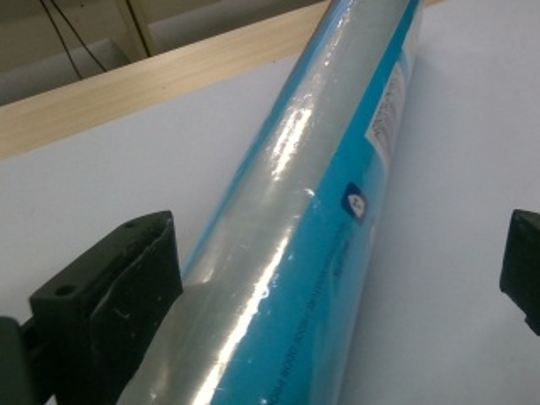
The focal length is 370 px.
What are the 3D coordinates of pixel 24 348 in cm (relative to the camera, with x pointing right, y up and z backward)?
(-3.7, -2.2, -5.8)

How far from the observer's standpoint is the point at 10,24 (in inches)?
43.28

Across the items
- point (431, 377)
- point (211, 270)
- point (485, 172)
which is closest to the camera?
point (211, 270)

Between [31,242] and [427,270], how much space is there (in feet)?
0.594

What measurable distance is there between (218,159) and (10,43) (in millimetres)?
1240

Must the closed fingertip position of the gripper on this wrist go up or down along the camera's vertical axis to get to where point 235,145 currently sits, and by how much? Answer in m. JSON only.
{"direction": "up", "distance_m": 0.039}

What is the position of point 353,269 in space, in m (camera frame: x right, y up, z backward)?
(0.024, -0.019, -0.103)

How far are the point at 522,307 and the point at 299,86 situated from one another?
111mm

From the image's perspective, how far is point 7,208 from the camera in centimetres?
19.6

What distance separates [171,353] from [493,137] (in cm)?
20.0

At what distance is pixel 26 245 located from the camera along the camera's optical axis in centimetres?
18.0

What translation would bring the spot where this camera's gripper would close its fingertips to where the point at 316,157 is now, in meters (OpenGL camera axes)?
(-0.004, 0.023, -0.010)

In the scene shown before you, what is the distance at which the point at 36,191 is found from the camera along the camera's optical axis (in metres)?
0.201

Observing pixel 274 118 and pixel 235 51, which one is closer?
pixel 274 118

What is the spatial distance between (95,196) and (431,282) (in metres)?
0.167

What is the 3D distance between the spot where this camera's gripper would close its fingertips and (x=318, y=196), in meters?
0.011

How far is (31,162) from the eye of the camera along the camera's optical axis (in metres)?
0.216

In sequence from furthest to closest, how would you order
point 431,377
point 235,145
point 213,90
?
1. point 213,90
2. point 235,145
3. point 431,377

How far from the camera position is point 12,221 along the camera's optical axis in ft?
0.624

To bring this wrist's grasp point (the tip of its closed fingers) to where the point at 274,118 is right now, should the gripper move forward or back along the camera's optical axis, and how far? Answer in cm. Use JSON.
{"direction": "forward", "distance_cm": 3.0}

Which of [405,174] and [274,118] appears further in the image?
[405,174]

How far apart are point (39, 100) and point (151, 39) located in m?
1.128

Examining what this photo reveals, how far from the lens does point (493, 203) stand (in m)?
0.168

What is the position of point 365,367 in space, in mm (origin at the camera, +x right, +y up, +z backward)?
(35, -60, -130)

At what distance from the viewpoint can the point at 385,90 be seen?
0.505 feet

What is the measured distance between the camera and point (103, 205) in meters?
0.191

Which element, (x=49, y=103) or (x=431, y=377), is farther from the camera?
(x=49, y=103)
